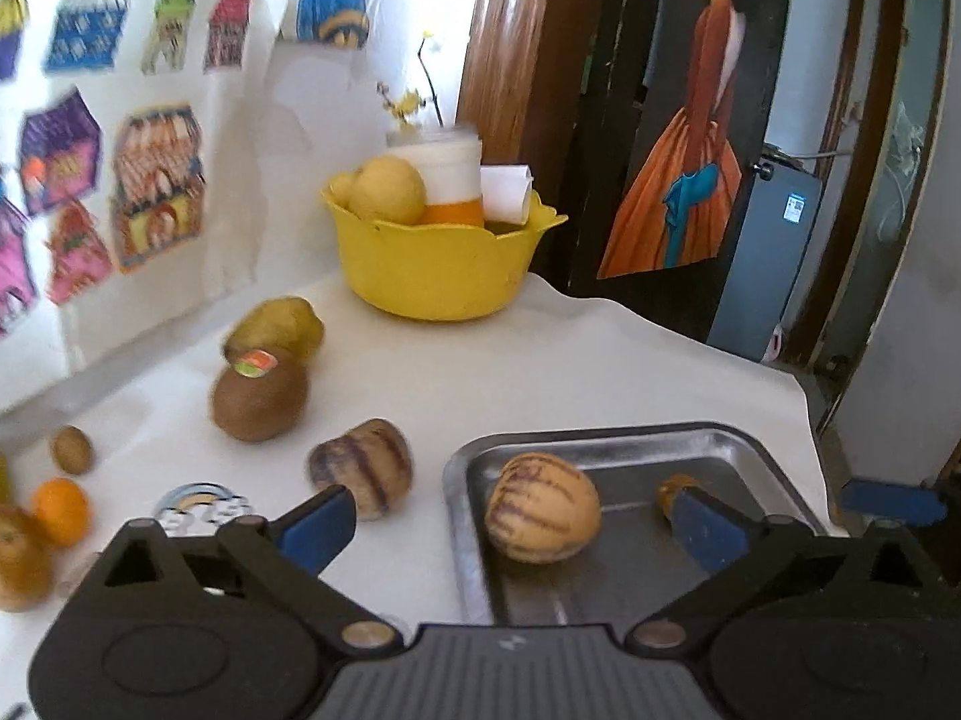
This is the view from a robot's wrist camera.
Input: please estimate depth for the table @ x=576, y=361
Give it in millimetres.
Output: Depth: 405 millimeters.
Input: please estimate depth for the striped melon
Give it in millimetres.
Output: Depth: 204 millimeters.
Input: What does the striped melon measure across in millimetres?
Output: It measures about 51 millimeters.
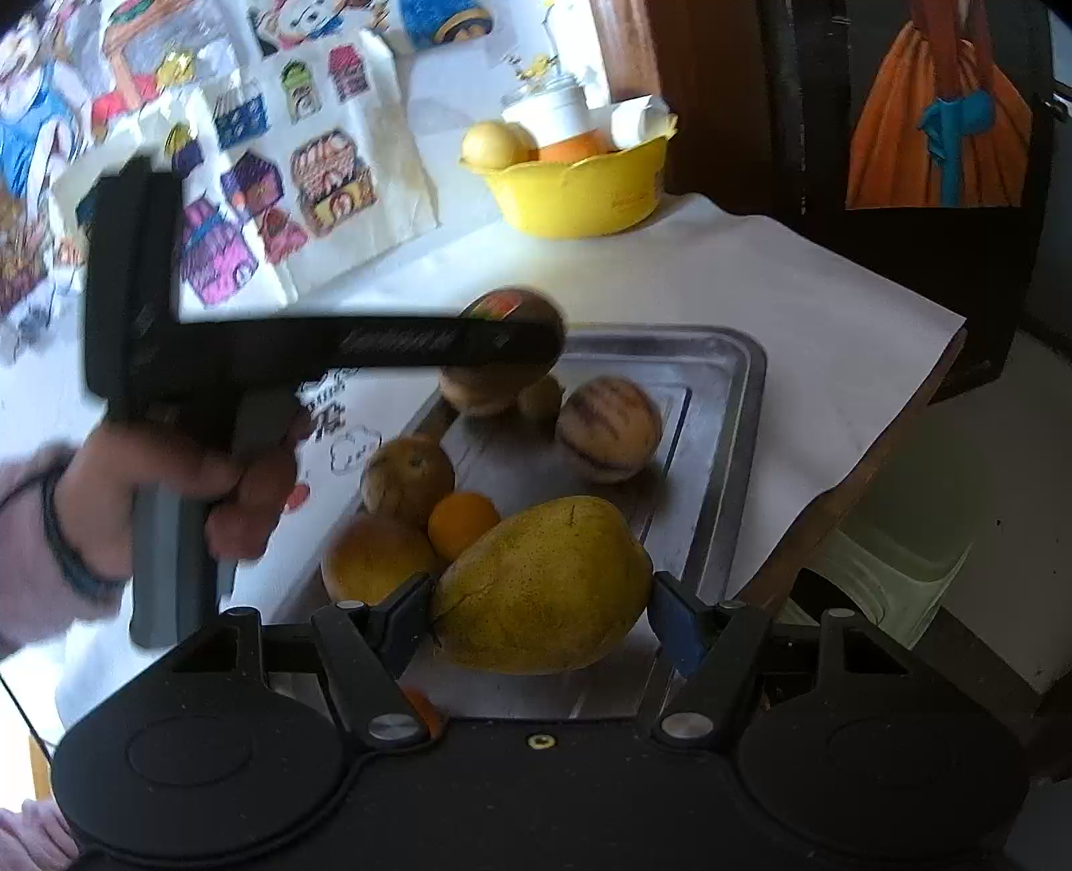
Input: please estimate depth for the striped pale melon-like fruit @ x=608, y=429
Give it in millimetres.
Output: Depth: 218 millimeters.
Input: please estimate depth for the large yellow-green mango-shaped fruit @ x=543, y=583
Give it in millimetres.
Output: Depth: 119 millimeters.
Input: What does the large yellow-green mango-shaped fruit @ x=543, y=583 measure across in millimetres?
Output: It measures about 59 millimeters.
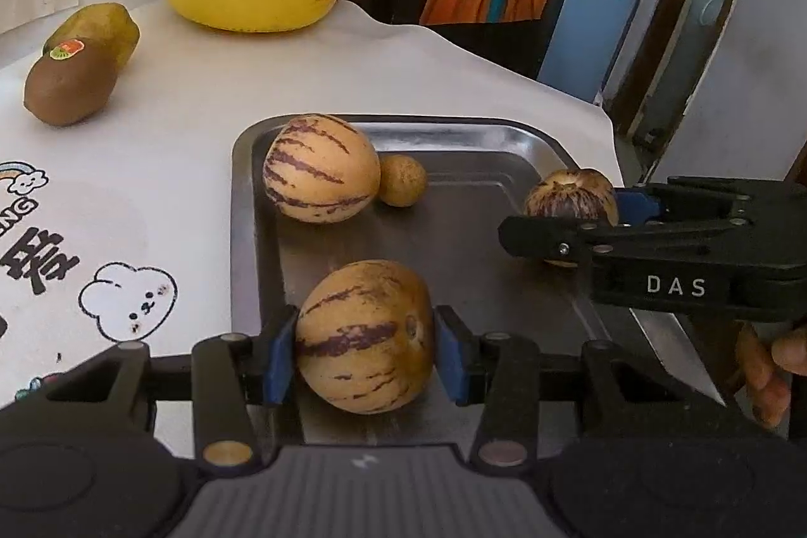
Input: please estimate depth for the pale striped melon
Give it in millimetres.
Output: Depth: 123 millimeters.
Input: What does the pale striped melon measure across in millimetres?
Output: It measures about 39 millimeters.
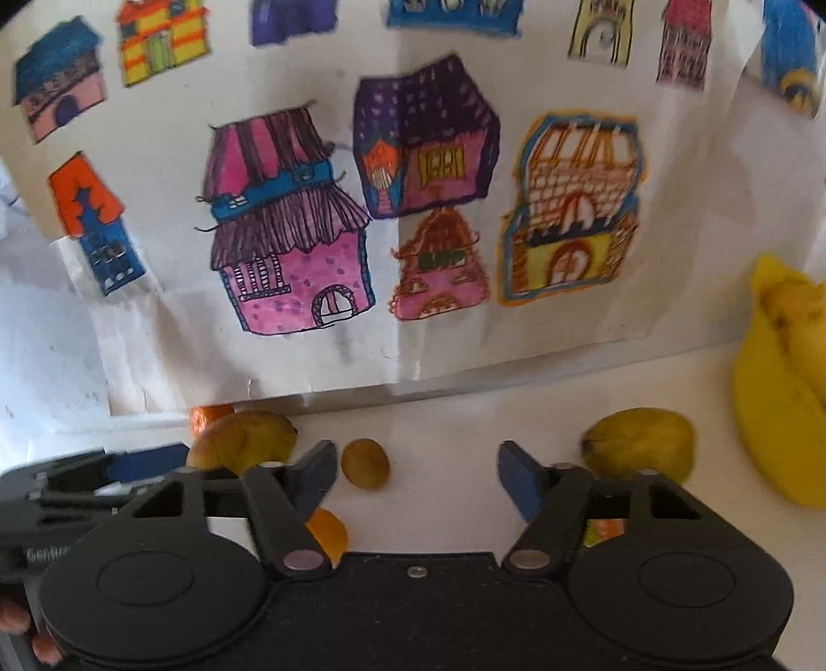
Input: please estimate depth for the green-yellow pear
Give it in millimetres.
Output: Depth: 173 millimeters.
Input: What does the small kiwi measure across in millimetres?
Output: It measures about 32 millimeters.
